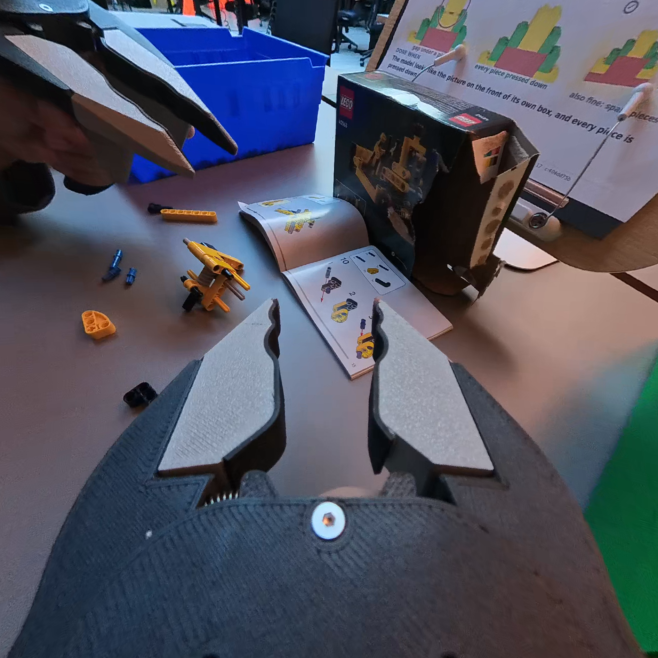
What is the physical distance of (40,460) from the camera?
151 millimetres

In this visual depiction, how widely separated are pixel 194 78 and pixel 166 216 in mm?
148

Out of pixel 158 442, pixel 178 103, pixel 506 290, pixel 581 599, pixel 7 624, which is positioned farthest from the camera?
pixel 506 290

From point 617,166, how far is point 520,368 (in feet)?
0.500

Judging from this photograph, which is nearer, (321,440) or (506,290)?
(321,440)

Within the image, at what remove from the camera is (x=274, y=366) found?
0.303ft

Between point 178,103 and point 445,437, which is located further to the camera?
point 178,103

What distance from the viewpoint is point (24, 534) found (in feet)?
0.434

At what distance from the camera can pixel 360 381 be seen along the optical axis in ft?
0.647

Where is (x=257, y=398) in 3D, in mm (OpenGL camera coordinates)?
(-20, -20, -79)

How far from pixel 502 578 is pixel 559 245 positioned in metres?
0.255

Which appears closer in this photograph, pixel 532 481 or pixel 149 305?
pixel 532 481

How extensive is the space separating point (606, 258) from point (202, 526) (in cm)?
28.3

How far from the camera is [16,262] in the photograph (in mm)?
239

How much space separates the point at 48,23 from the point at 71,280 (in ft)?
0.533

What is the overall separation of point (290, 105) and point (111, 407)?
417 mm

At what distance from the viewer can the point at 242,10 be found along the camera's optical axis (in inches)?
133.33

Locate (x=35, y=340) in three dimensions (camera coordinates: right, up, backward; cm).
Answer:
(-20.6, -0.8, -19.5)

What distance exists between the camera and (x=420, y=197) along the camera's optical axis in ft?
0.683

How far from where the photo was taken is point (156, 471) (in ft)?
0.200

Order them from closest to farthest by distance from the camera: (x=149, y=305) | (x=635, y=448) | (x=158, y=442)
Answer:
(x=158, y=442) → (x=635, y=448) → (x=149, y=305)

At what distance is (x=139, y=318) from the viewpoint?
21.4 centimetres

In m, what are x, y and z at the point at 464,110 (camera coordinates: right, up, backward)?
(0.089, 0.143, -0.184)
